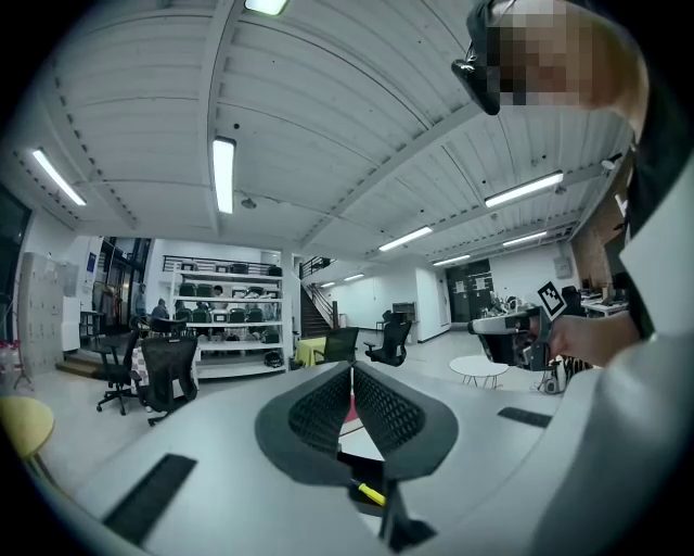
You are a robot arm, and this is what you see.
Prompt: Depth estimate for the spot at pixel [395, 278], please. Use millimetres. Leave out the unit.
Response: 5464

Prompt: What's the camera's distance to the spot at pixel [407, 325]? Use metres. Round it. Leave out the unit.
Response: 2.30

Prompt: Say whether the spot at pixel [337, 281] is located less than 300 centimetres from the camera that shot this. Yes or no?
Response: no

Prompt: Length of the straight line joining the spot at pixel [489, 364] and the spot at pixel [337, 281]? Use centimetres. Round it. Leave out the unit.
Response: 593

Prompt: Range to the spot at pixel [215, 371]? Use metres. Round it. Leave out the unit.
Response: 2.18

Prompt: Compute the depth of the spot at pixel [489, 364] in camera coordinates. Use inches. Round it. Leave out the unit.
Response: 40

